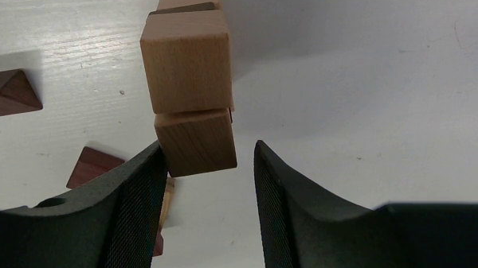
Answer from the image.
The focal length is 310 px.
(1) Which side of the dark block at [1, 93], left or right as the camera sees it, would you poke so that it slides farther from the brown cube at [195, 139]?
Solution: right
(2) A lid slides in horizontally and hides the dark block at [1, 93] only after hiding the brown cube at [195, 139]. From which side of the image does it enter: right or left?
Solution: right
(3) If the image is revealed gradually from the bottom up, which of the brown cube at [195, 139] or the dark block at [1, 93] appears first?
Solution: the brown cube
